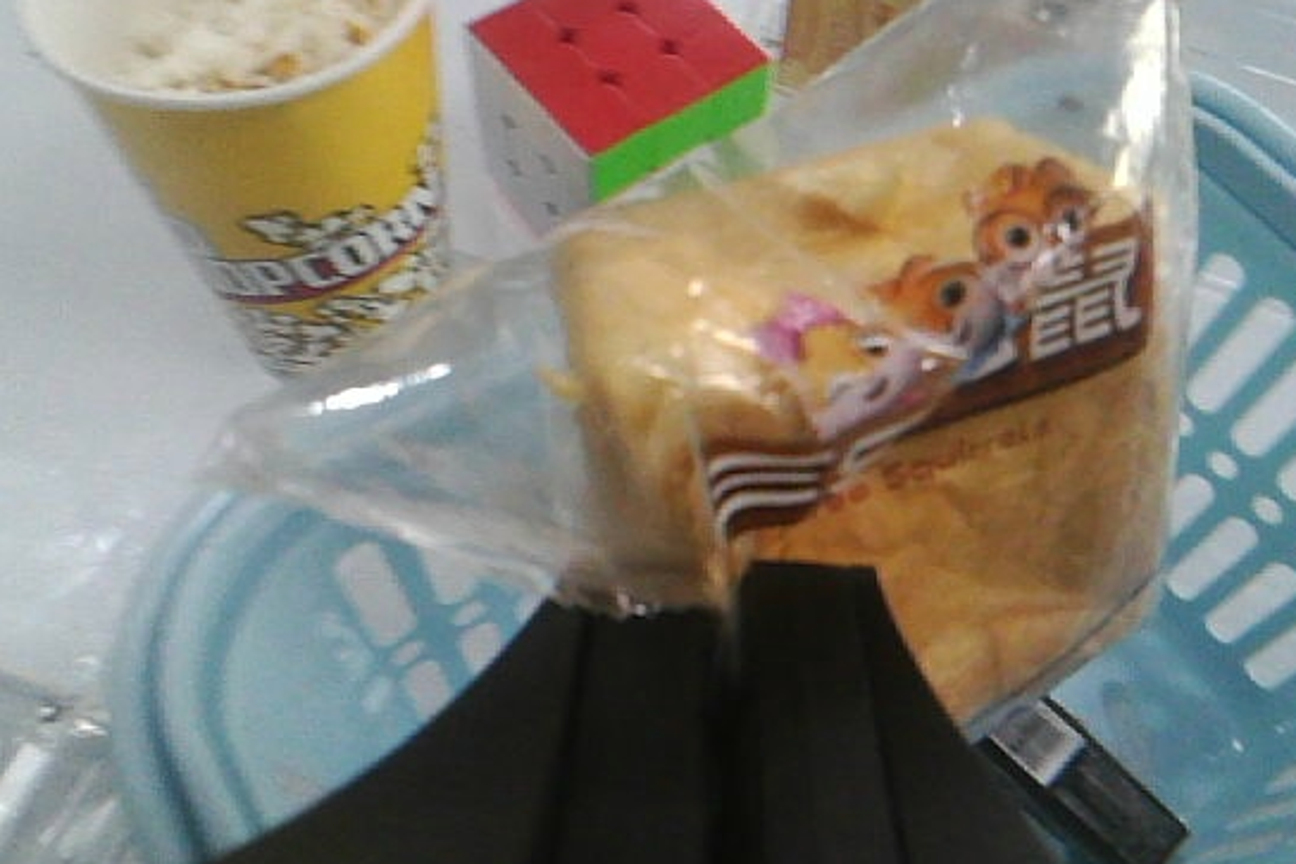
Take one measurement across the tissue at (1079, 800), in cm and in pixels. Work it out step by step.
Physical span ≈ 2.6 cm
Endpoints: (1057, 824), (1118, 761)
Span in the image = √((1118 - 1057)² + (824 - 761)²) = 88 px
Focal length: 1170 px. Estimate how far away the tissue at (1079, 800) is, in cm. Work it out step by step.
Depth = focal length · physical span / span in the image = 1170 · 2.6 / 88 = 34.6 cm
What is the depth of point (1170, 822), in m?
0.34
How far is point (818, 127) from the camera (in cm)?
13.5
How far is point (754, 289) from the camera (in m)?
0.11
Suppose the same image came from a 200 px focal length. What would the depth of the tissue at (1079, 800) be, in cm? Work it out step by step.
Depth = focal length · physical span / span in the image = 200 · 2.6 / 88 = 5.9 cm
